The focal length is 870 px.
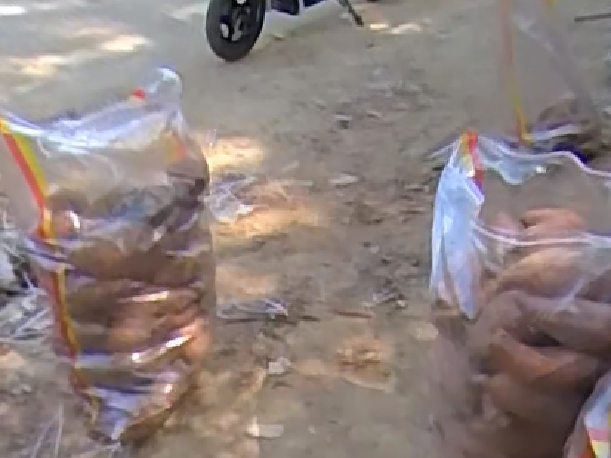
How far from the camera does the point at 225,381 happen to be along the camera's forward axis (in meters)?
1.987

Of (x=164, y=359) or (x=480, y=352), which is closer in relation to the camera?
(x=480, y=352)

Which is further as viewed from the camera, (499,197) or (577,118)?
(577,118)

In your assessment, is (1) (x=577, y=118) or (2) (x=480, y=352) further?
(1) (x=577, y=118)

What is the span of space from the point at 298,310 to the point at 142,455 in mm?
584

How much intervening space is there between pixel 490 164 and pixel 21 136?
825 mm

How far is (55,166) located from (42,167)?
0.028 m

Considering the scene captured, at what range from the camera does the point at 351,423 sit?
1.780 m

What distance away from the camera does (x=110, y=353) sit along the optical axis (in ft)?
5.840

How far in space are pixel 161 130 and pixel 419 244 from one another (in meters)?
1.009

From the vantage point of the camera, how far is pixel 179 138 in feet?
5.406

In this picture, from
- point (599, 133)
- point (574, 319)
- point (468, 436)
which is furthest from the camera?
point (599, 133)

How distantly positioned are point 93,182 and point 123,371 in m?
0.404

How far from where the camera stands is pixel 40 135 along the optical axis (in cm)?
155.3

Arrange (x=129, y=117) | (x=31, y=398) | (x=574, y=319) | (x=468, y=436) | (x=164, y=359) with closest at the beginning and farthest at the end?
(x=574, y=319) → (x=468, y=436) → (x=129, y=117) → (x=164, y=359) → (x=31, y=398)

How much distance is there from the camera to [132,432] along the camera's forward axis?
1.744m

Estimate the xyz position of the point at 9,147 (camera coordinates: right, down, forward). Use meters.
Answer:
(-0.519, -0.145, 1.584)

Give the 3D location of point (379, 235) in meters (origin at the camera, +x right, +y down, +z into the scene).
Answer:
(0.212, 0.019, 2.468)

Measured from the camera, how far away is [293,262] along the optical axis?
2493 mm

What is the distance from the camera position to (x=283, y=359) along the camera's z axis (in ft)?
6.552

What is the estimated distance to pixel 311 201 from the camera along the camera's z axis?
2.867 metres

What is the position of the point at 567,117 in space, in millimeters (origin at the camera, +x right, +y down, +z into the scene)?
(838, -359, 2714)

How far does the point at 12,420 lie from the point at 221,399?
0.447 metres
